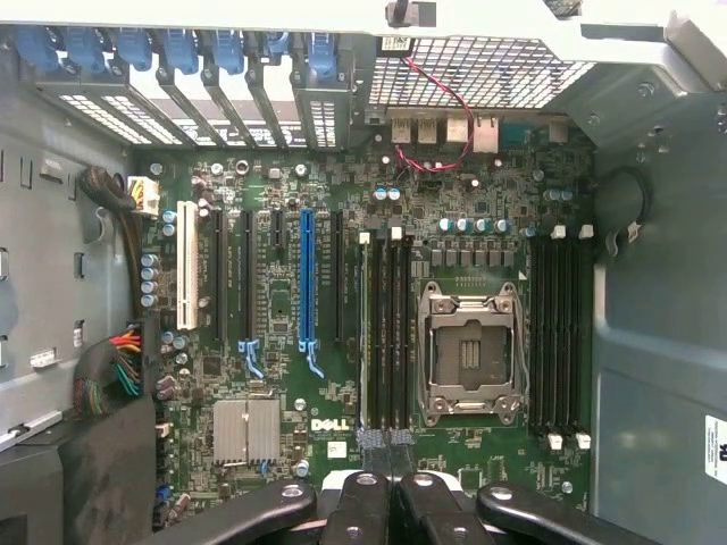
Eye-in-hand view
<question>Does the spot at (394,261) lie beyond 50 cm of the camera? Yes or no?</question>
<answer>no</answer>
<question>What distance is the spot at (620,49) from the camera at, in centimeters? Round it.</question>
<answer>Around 19 cm.</answer>
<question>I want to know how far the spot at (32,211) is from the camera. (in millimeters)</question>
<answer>Depth: 214 mm.</answer>
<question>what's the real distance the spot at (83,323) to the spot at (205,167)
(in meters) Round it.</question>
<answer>approx 0.13 m</answer>
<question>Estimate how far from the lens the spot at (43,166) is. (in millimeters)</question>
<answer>It's about 221 mm away.</answer>
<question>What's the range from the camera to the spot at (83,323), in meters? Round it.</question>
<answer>It's roughly 0.26 m from the lens.</answer>
